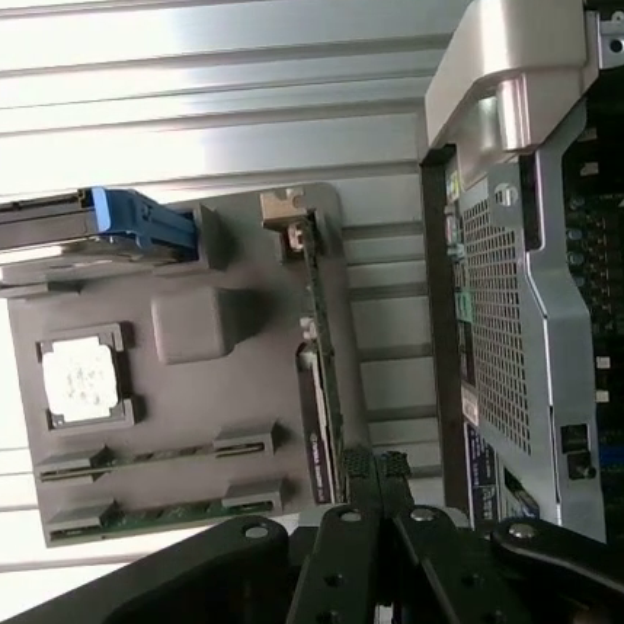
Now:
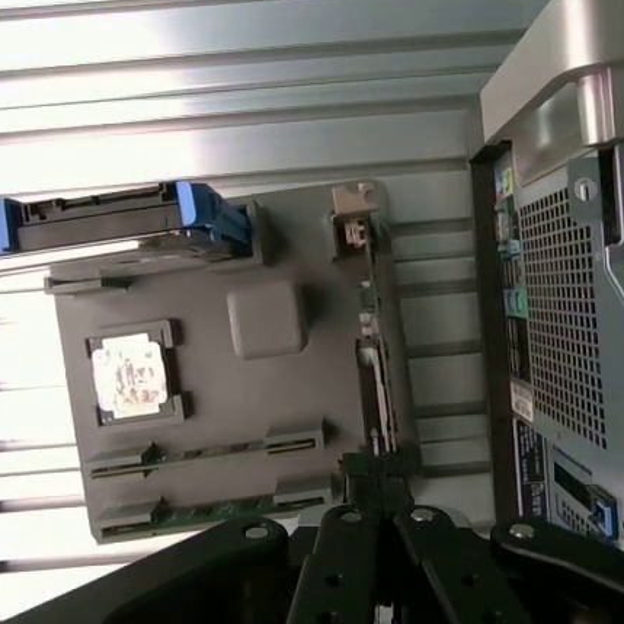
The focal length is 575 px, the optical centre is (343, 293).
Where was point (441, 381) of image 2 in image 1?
[394, 385]
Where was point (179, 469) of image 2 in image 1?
[129, 472]
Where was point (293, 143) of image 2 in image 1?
[245, 146]
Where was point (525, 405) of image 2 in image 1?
[472, 409]
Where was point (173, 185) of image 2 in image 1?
[90, 192]
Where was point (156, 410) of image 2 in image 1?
[106, 414]
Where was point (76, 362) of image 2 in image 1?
[28, 366]
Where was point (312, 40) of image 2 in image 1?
[264, 43]
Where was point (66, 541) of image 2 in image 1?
[19, 545]
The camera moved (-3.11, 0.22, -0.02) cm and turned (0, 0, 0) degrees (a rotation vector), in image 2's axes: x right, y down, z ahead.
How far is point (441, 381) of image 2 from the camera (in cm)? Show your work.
In image 1: (394, 385)
Lens distortion: small
Without the rotation = (394, 385) rotated by (0, 0, 0) degrees = (394, 385)
Shift in x = 394 - 441 = -47 px
Pixels from centre = 394 - 343 = 51 px
Depth = (focal length * move right - pixels from centre * move ahead) / shift = (575 * (-3.11) - 51 * (-0.02)) / (-47) = (-1788.25 - (-1.02)) / (-47) = -1787.23 / (-47) = 38.0 cm
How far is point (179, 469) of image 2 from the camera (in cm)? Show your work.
In image 1: (129, 472)
Lens distortion: small
Without the rotation = (129, 472) rotated by (0, 0, 0) degrees = (129, 472)
Shift in x = 129 - 179 = -50 px
Pixels from centre = 129 - 343 = -214 px
Depth = (focal length * move right - pixels from centre * move ahead) / shift = (575 * (-3.11) - (-214) * (-0.02)) / (-50) = (-1788.25 - 4.28) / (-50) = -1792.53 / (-50) = 35.9 cm
